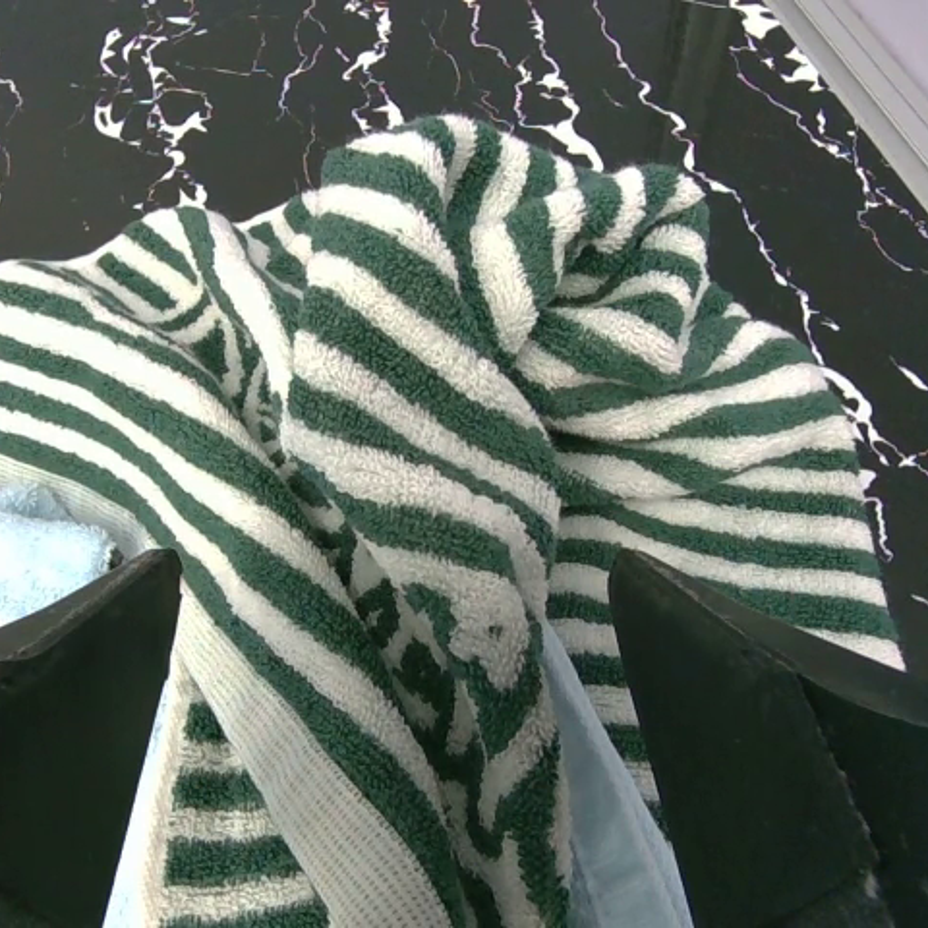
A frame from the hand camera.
What left-right shift would put the TCP in line with the pale blue towel at [627, 878] in mm? Digits only. Positive means right.
48
How far in the gripper's pointing direction does the striped towel at [399, 401] lie beyond the fingertips in mm? Digits only.
26
